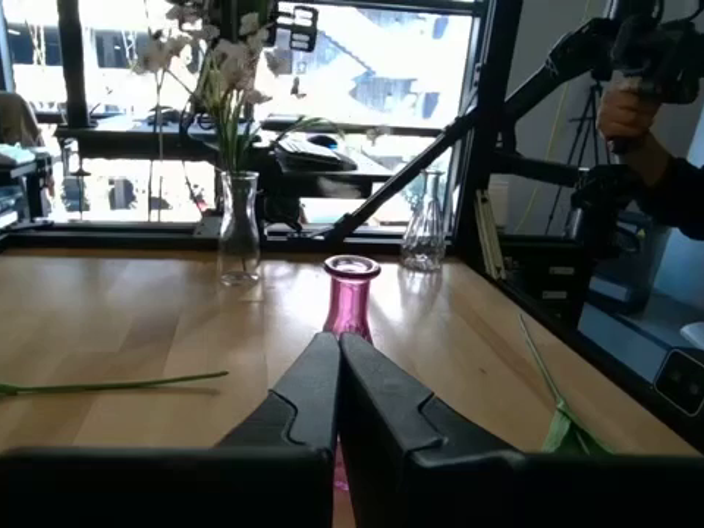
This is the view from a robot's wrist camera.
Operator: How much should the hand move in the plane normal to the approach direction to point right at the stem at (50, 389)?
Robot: 0.217 metres to the left and 0.177 metres down
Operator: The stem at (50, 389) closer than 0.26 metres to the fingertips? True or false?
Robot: False
